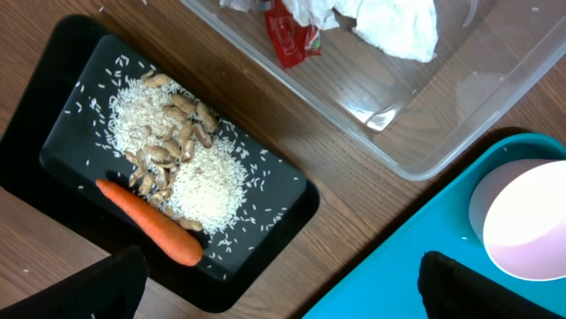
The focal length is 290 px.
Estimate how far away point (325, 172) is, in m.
0.30
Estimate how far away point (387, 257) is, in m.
0.33
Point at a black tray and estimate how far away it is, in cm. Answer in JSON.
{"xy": [44, 182], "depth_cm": 29.8}
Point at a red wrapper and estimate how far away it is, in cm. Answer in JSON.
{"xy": [295, 40], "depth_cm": 23.1}
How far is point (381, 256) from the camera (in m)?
0.33
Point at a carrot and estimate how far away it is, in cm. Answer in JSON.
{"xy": [179, 245], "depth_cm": 30.4}
